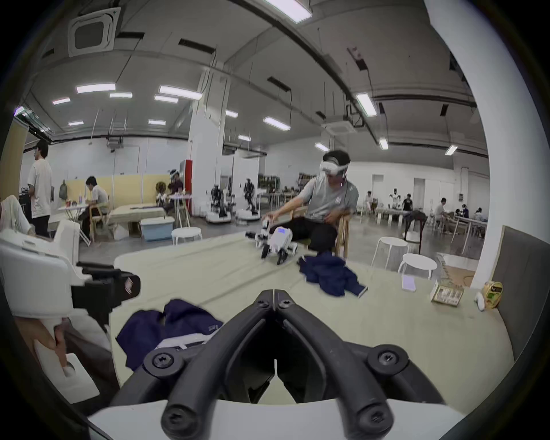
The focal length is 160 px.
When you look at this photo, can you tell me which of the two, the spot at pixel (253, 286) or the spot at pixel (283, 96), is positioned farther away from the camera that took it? The spot at pixel (283, 96)
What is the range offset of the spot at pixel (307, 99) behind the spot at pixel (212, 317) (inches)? Approx. 221.2 inches
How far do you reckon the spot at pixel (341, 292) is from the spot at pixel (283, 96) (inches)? Approx. 313.7 inches
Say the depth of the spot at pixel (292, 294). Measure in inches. Approx. 23.2 inches
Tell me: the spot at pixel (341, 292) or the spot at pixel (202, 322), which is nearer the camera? The spot at pixel (202, 322)
